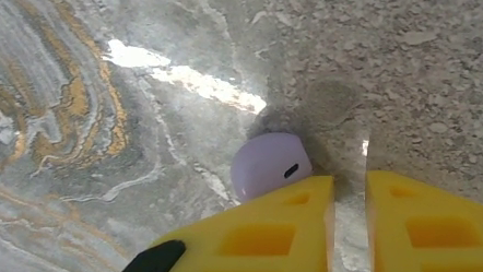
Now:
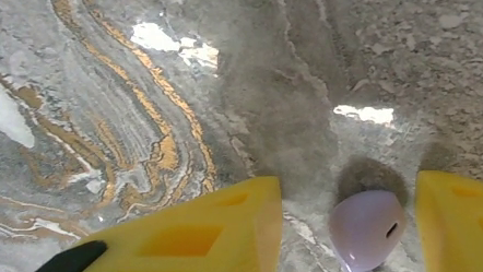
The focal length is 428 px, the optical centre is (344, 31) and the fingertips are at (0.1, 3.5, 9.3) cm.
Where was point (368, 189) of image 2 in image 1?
[273, 132]
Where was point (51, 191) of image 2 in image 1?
out of view
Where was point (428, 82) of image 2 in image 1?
[324, 13]
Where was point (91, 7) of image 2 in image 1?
out of view
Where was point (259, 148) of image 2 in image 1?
[165, 89]
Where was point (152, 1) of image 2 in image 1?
out of view
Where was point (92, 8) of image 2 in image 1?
out of view
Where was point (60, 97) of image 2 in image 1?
out of view
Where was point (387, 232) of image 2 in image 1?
[285, 171]
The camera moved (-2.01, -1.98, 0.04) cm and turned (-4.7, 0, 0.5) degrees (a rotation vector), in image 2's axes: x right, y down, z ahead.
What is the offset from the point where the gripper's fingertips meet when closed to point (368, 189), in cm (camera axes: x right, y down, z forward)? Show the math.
Match in image 1: (273, 132)
Lens distortion: small
Corrected for the turn = (273, 132) rotated by (4.7, 0, -0.5) degrees = (275, 96)
Parallax in x = 275 - 368 = -93 px
Pixels from centre = 275 - 344 = -69 px
Depth = (focal length * move right - pixels from centre * move ahead) / parallax = (428 * (-2.01) - (-69) * 0.04) / (-93) = (-860.28 - (-2.76)) / (-93) = -857.52 / (-93) = 9.2 cm
Right of the camera = (x - centre x) * depth / focal length = (368 - 344) * 9.2 / 428 = 0.5 cm
Down from the camera = (y - centre y) * depth / focal length = (189 - 31) * 9.2 / 428 = 3.4 cm
From the fingertips = (right, down, depth) - fingertips = (0.5, 3.4, 9.2) - (0.1, 3.5, 9.3) = (0.4, -0.1, -0.1) cm
Is that point where the fingertips would close? yes
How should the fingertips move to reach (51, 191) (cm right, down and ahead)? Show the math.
Match in image 1: out of view, so can't triangulate
Depth: about 10.4 cm
Right of the camera = (x - centre x) * depth / focal length = (51 - 344) * 10.4 / 428 = -7.1 cm
Down from the camera = (y - centre y) * depth / focal length = (191 - 31) * 10.4 / 428 = 3.9 cm
From the fingertips = (right, down, depth) - fingertips = (-7.1, 3.9, 10.4) - (0.1, 3.5, 9.3) = (-7.2, 0.4, 1.1) cm
Is that point where the fingertips would close? no
